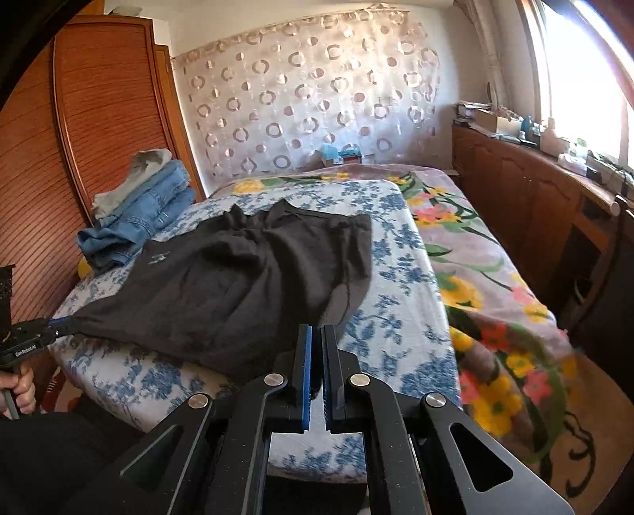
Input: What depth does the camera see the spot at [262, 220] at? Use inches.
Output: Approx. 15.2 in.
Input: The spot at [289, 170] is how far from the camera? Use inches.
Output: Approx. 85.1 in.
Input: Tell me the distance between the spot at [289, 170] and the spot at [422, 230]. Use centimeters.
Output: Approx. 168.4 cm.
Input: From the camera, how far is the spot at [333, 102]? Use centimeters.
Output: Approx. 172.5 cm.
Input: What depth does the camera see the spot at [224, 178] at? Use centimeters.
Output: Approx. 226.8 cm.
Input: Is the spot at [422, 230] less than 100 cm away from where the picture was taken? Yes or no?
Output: Yes.
